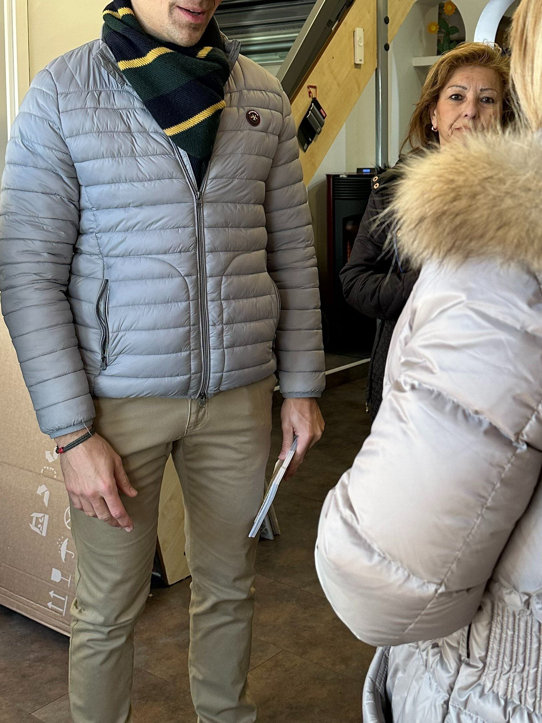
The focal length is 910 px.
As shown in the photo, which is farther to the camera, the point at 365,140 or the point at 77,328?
the point at 365,140

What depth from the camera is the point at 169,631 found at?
9.10ft

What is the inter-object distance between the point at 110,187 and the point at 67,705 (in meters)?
1.47

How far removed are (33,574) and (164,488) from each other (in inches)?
18.0

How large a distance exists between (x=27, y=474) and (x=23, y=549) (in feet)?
0.75

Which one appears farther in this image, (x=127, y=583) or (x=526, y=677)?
(x=127, y=583)

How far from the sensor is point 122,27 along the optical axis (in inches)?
64.2

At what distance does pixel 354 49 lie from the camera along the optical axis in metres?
3.59

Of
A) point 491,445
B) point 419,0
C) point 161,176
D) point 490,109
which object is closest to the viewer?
point 491,445

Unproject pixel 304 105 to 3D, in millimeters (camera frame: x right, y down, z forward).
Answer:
(131, -988, 3439)

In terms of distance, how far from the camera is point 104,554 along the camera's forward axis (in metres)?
1.73

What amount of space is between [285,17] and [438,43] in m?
3.35

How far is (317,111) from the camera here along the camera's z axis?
348 cm

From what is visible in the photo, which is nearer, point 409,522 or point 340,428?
point 409,522

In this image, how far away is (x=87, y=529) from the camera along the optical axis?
1.74m

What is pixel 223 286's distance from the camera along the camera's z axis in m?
1.69

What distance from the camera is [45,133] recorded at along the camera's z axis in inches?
62.7

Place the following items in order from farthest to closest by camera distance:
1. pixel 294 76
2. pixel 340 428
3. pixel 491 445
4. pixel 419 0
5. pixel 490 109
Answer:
pixel 419 0, pixel 340 428, pixel 294 76, pixel 490 109, pixel 491 445

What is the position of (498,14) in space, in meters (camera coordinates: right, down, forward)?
(1.17, -1.79, 4.48)

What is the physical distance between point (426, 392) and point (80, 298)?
3.36 ft

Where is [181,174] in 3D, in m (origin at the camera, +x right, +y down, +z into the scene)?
(-0.16, -0.34, 1.62)

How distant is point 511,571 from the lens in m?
0.83

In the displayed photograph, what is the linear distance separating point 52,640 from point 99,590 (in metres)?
1.19
